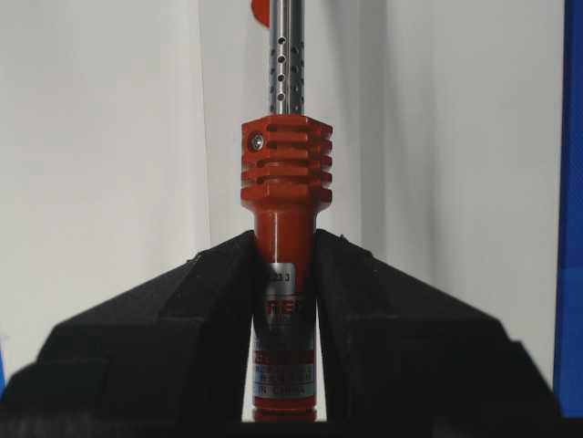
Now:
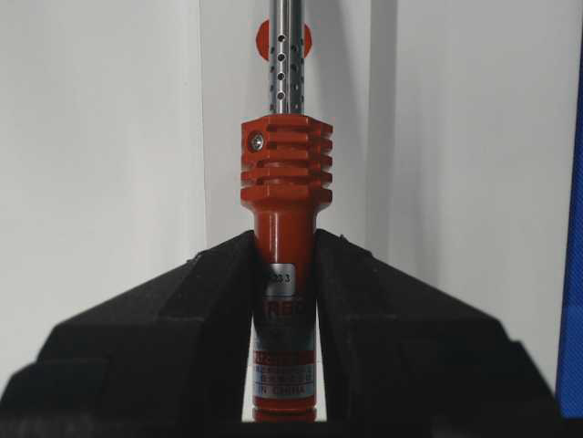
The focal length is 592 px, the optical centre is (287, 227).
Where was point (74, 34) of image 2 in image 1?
[85, 16]
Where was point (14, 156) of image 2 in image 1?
[30, 133]
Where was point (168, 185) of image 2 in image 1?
[176, 158]
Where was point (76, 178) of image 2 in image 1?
[89, 153]
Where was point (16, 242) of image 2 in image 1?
[33, 215]
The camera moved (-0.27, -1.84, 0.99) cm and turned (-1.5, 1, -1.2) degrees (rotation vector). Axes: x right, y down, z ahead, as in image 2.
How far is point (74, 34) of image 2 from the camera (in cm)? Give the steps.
Match in image 1: (85, 16)
Lens distortion: small
Without the rotation = (85, 16) rotated by (1.5, -1, 1.2) degrees = (76, -7)
Shift in y = -7 - 34 = -41 px
Pixels from centre = -7 - 227 = -234 px
Depth = (focal length * move down - pixels from centre * move ahead) / shift = (592 * (-1.84) - (-234) * 0.99) / (-41) = (-1089.28 - (-231.66)) / (-41) = -857.62 / (-41) = 20.9 cm
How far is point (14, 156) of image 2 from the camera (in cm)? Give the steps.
Match in image 1: (30, 133)
Lens distortion: small
Without the rotation = (30, 133) rotated by (1.5, -1, 1.2) degrees = (19, 111)
Shift in y = 111 - 156 = -45 px
Pixels from centre = 111 - 227 = -116 px
Depth = (focal length * move down - pixels from centre * move ahead) / shift = (592 * (-1.84) - (-116) * 0.99) / (-45) = (-1089.28 - (-114.84)) / (-45) = -974.44 / (-45) = 21.7 cm
